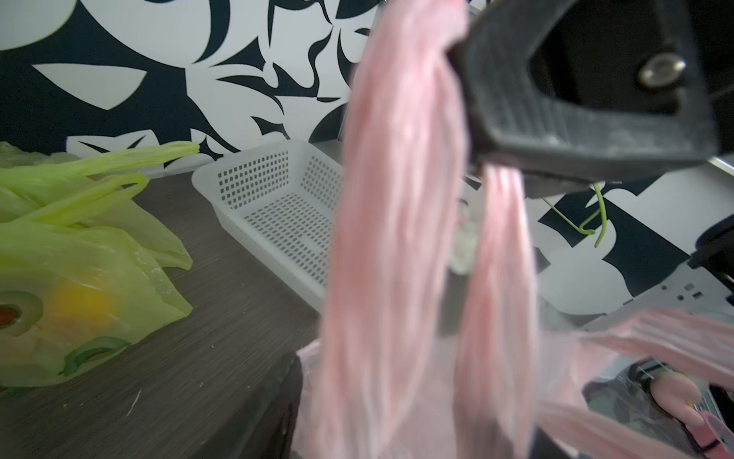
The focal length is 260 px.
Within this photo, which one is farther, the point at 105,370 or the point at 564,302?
the point at 564,302

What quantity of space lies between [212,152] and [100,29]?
256mm

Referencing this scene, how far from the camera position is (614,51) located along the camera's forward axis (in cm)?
6.1

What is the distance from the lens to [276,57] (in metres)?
0.579

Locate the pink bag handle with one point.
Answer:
(397,198)

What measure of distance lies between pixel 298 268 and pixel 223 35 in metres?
0.439

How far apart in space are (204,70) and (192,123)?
10.1cm

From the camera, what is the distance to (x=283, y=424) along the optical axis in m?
0.077

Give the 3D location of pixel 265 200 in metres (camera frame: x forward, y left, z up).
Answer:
(0.550, 0.233, 0.041)

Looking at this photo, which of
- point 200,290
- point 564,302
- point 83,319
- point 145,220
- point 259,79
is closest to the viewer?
point 83,319

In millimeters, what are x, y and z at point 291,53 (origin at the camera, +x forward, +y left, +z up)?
(601, 194, 366)

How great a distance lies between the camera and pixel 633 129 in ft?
0.170

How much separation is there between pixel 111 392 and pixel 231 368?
115mm

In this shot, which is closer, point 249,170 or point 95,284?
point 95,284

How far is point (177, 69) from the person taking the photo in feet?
1.477

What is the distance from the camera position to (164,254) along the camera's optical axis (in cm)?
36.4

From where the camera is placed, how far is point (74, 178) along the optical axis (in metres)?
0.268

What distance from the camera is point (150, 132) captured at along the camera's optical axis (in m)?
0.476
